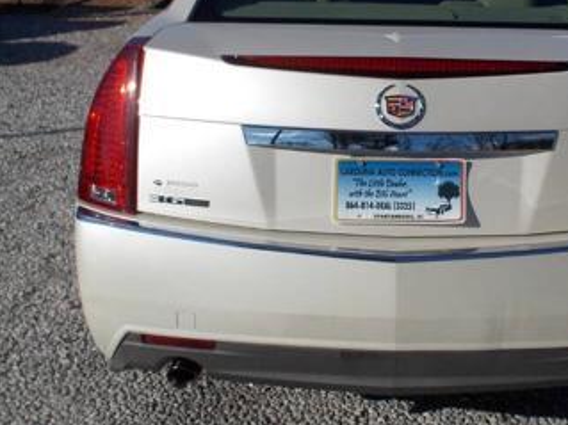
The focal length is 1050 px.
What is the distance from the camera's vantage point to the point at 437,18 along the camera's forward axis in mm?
3426

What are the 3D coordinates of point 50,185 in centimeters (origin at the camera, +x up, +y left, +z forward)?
(16, 137, 639)

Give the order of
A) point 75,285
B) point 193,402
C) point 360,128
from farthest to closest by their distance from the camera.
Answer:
point 75,285 → point 193,402 → point 360,128

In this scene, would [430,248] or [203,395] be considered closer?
[430,248]

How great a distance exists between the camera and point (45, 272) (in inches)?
196

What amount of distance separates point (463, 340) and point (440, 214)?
0.35 m

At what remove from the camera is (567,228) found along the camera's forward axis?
2.87m

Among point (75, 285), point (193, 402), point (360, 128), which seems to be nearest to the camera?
point (360, 128)

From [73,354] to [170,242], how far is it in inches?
53.0

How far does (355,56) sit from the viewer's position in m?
2.90

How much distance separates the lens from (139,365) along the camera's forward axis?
3.16m

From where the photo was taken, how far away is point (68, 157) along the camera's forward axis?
23.1 feet

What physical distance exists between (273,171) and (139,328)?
60 centimetres

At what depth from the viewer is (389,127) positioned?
9.22ft

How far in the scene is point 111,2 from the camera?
16608mm

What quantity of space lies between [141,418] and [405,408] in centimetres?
90

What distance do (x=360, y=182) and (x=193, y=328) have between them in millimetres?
627

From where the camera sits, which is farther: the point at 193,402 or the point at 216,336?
the point at 193,402

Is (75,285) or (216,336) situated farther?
(75,285)

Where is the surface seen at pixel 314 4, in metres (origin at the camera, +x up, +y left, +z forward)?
(0.73, -0.10, 3.67)

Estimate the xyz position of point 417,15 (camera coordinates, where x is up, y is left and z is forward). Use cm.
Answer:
(67, -45, 349)

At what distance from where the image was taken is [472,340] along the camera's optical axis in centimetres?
290

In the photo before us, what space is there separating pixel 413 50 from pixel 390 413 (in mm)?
1377
